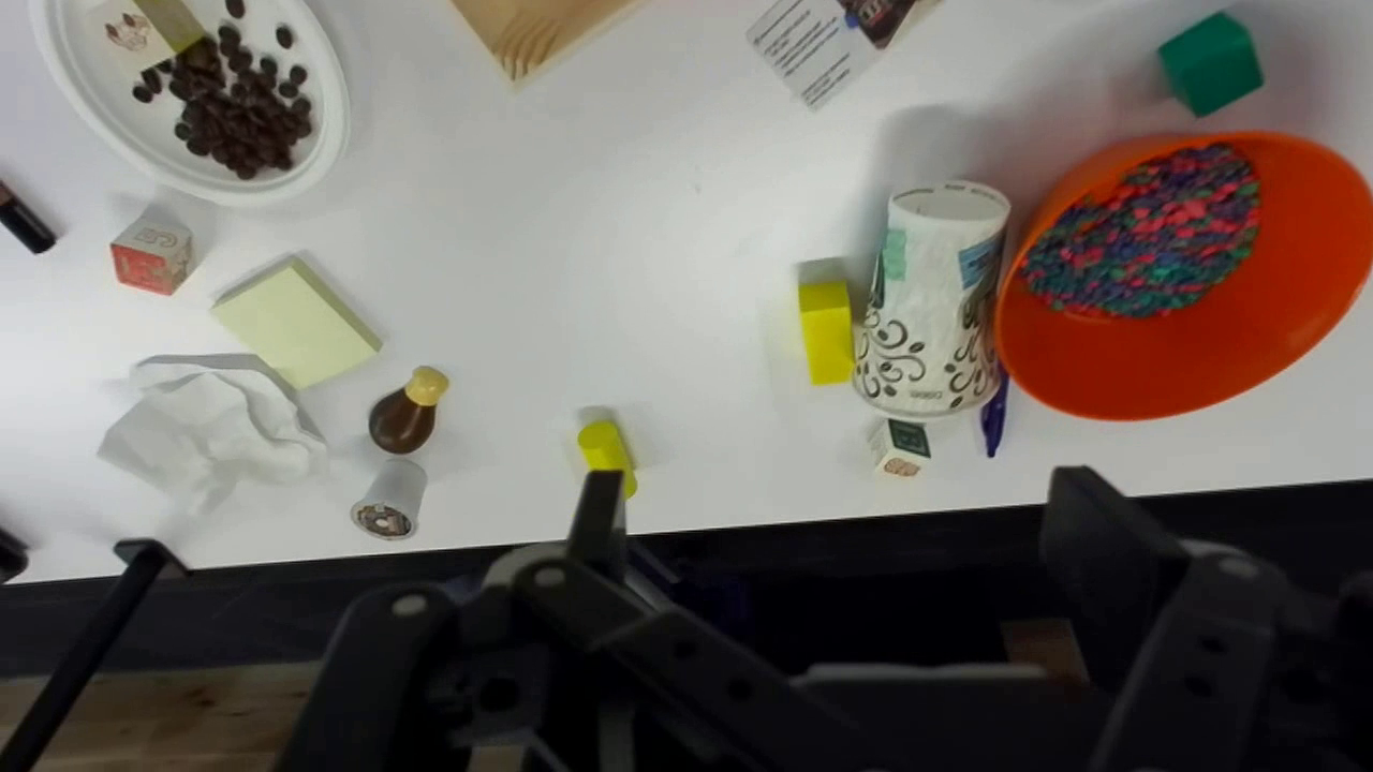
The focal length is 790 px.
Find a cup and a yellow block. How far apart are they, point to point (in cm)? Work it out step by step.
Cup: at (930, 312), depth ≈ 41.1 cm
Yellow block: at (826, 337), depth ≈ 47.9 cm
Offset across the image ≈ 4.3 cm
Depth offset = 47.9 - 41.1 = 6.8 cm
Total distance = sqrt(offset across the image^2 + depth offset^2) = sqrt(4.3^2 + 6.8^2) = 8.0 cm
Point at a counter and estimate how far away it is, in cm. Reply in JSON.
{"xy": [644, 269], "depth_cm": 48.4}
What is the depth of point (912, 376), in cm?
42.9
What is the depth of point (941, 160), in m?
0.42
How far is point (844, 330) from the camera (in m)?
0.47
